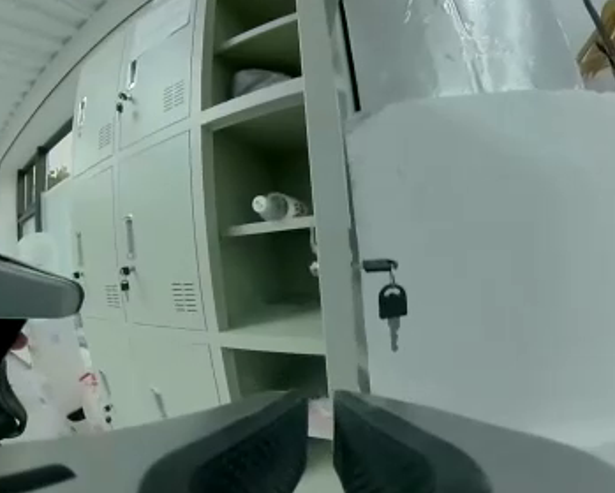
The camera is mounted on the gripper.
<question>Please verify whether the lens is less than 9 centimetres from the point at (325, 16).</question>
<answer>No.</answer>
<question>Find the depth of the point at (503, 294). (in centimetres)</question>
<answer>28.1</answer>
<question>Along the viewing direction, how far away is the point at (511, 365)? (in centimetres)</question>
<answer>27.6</answer>
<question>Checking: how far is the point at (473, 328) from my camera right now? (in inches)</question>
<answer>11.6</answer>
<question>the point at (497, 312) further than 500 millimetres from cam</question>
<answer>No.</answer>
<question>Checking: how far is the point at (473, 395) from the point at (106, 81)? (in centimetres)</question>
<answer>114.6</answer>
